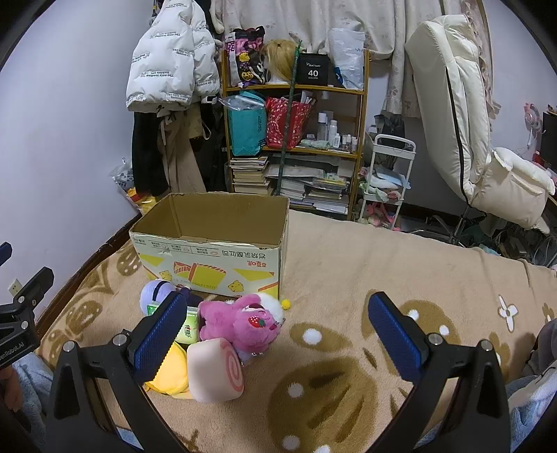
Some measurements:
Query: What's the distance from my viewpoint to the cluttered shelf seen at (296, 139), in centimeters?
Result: 99.9 centimeters
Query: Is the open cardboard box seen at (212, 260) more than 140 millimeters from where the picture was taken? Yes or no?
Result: yes
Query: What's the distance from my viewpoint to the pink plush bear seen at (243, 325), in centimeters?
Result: 23.2 centimeters
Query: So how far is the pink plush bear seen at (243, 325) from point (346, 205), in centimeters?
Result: 104.7 centimeters
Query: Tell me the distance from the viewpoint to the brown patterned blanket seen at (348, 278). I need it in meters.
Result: 0.371 meters
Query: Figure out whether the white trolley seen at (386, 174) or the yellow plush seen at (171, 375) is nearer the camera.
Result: the yellow plush
